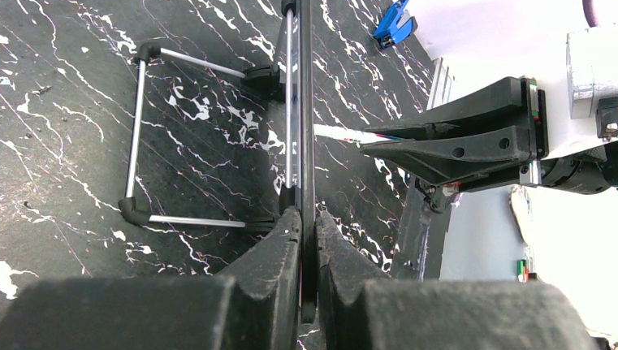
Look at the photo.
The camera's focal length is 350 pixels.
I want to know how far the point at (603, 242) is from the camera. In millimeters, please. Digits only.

834

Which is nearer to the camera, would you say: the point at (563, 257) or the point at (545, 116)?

point at (545, 116)

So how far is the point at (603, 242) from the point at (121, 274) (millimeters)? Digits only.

1036

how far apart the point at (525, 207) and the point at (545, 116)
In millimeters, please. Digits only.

799

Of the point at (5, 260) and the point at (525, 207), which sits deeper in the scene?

point at (525, 207)

